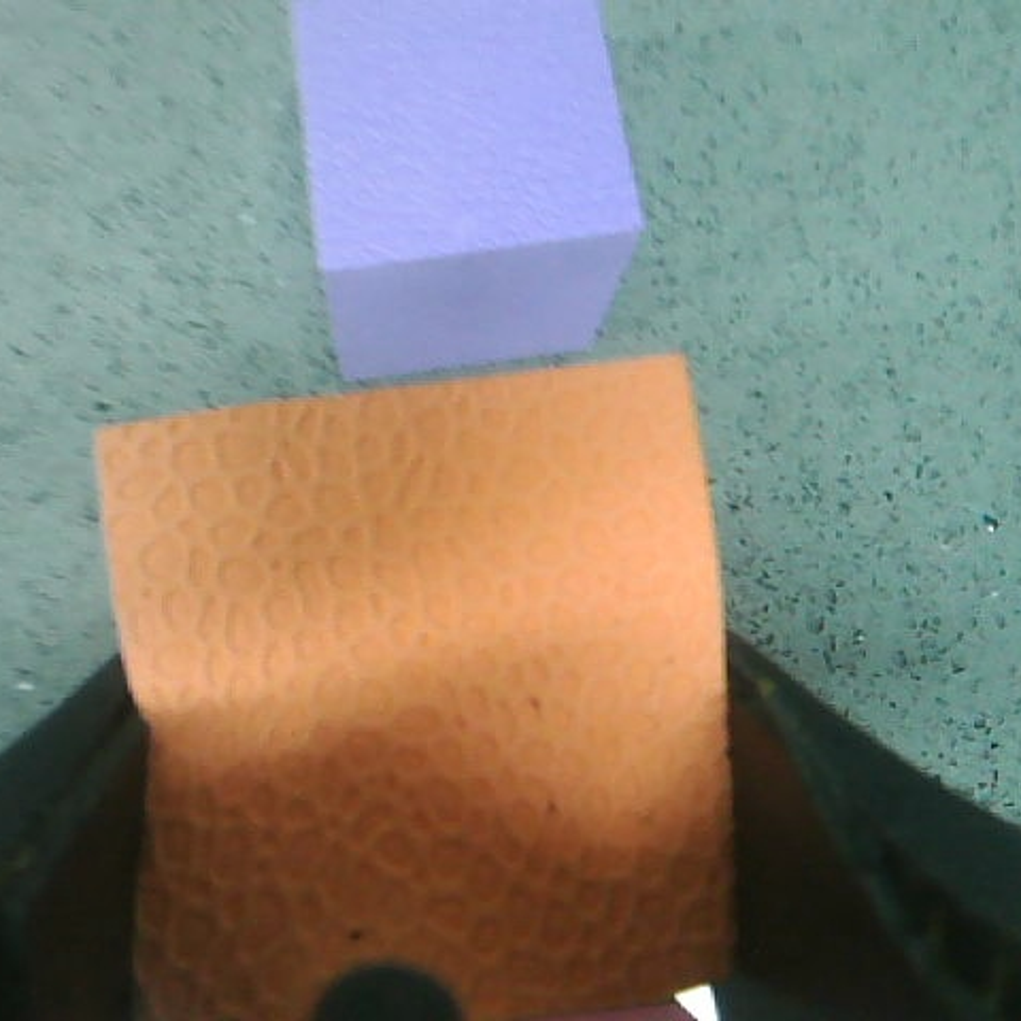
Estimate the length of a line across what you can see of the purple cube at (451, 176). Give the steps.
Real size ≈ 5.8 cm
Opposite edges: (312, 191), (627, 158)
Size in the image = √((627 - 312)² + (191 - 158)²) = 317 px
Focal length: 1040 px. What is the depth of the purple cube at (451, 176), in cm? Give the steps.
Depth = focal length × real size / size in the image = 1040 × 5.8 / 317 = 19.0 cm
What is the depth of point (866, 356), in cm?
24.6
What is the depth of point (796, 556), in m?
0.233
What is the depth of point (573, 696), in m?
0.098
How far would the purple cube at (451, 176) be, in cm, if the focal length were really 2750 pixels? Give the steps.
Depth = focal length × real size / size in the image = 2750 × 5.8 / 317 = 50.3 cm
